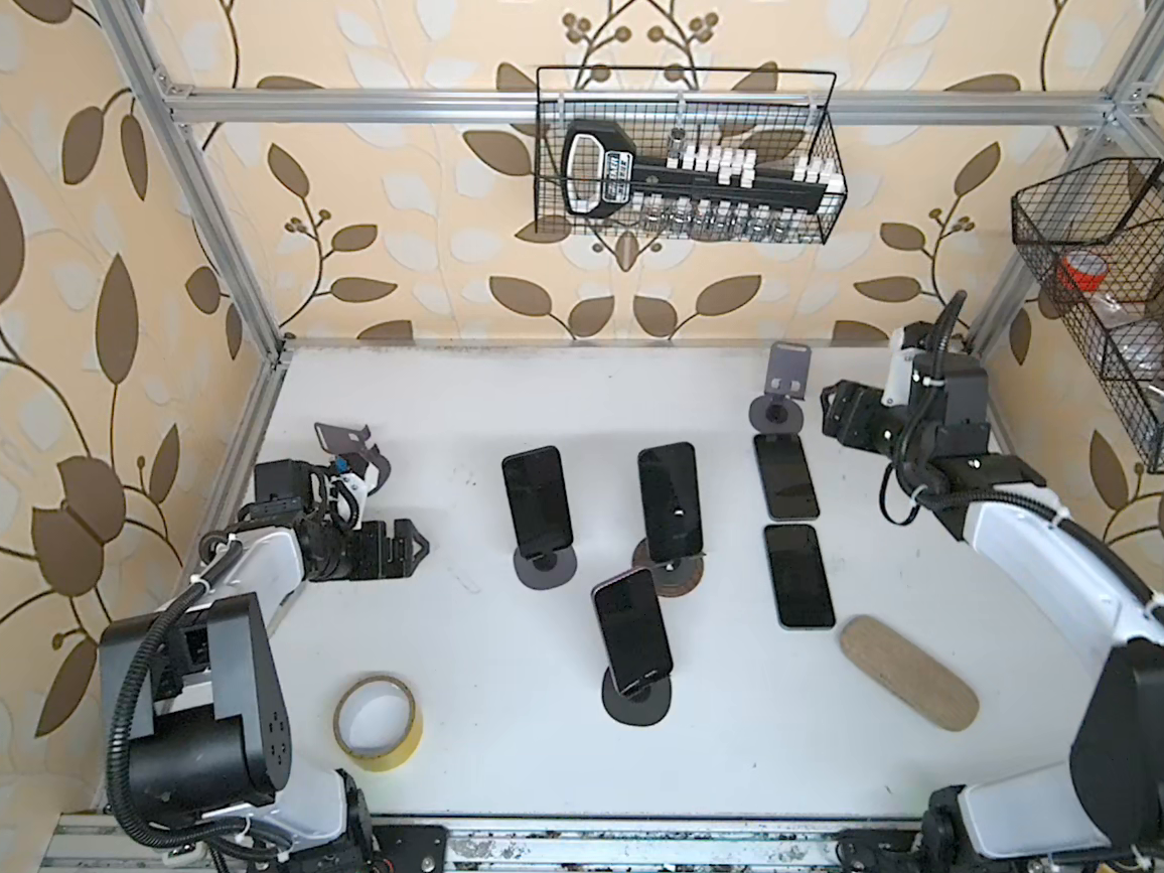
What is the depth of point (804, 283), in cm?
116.7
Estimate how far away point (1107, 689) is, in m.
0.454
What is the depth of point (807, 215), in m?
0.871
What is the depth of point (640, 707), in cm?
85.9
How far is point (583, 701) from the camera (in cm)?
86.5
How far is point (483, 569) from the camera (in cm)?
97.0
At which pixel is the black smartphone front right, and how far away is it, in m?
(787, 479), 1.058 m
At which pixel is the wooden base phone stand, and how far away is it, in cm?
(677, 578), 96.4 cm
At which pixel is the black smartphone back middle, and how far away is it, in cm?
(666, 471), 88.0 cm
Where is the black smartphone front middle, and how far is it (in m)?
(631, 622), 0.789 m
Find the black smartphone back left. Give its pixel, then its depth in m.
(543, 503), 0.911 m
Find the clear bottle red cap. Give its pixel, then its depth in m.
(1119, 322), 0.708 m
